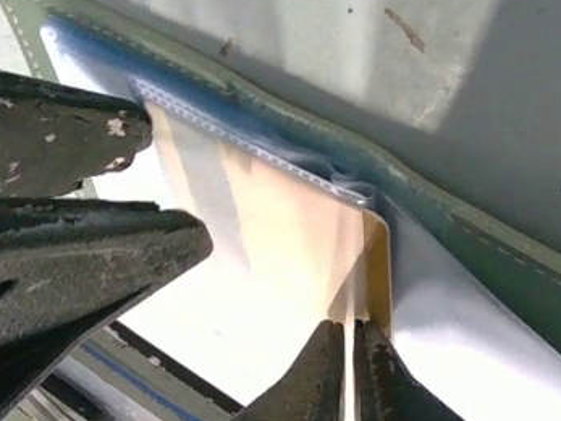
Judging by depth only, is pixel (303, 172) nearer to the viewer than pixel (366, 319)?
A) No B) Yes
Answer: B)
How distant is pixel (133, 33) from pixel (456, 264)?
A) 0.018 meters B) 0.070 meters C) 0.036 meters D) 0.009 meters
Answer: B)
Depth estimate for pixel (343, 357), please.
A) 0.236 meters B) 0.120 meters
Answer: B)
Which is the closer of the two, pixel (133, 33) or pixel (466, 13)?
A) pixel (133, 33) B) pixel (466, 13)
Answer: B)
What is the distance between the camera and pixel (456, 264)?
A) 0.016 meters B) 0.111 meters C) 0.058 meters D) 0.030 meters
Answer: B)
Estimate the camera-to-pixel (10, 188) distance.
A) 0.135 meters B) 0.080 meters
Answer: A)
